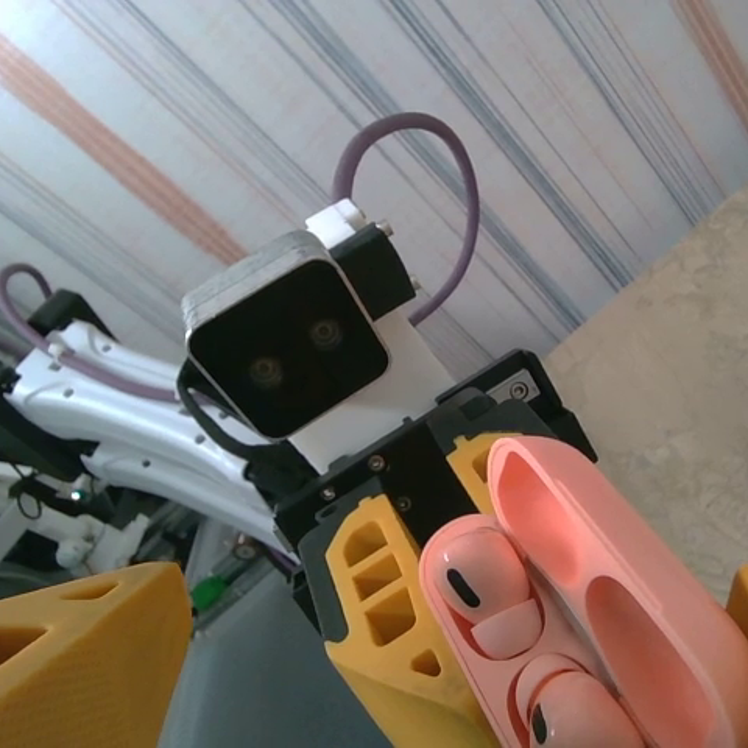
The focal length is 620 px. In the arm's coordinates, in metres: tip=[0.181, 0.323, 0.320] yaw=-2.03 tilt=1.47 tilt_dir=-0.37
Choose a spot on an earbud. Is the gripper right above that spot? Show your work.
Earbud: pixel (480, 577)
Spot straight below the gripper: (488, 615)
Offset right in the image ≈ 0.000 m
Offset up in the image ≈ 0.006 m
Image right, in the arm's axes = (cos(yaw), sin(yaw)) = (cos(-2.03), sin(-2.03)) = (-0.443, -0.896)
Image up, in the arm's axes = (-sin(yaw), cos(yaw)) = (0.896, -0.443)
Move = offset right × image right + offset up × image up = 0.000 × (-0.443, -0.896) + 0.006 × (0.896, -0.443) = (0.005, -0.003) m
Target = tip + move = (0.181, 0.323) + (0.005, -0.003) = (0.186, 0.320) m
Length of the move = √(0.005² + (-0.003)²) = 0.006 m
Lined up (within 0.02 m)? 0.006 < 0.02, so yes
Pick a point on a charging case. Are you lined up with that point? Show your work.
Charging case: pixel (627, 611)
Spot straight below the gripper: (488, 615)
Offset right in the image ≈ 0.022 m
Offset up in the image ≈ -0.007 m
Image right, in the arm's axes = (cos(yaw), sin(yaw)) = (cos(-2.03), sin(-2.03)) = (-0.443, -0.896)
Image up, in the arm's axes = (-sin(yaw), cos(yaw)) = (0.896, -0.443)
Move = offset right × image right + offset up × image up = 0.022 × (-0.443, -0.896) + (-0.007) × (0.896, -0.443) = (-0.016, -0.017) m
Target = tip + move = (0.181, 0.323) + (-0.016, -0.017) = (0.165, 0.306) m
Length of the move = √((-0.016)² + (-0.017)²) = 0.023 m
Lined up (within 0.02 m)? 0.023 ≥ 0.02, so no
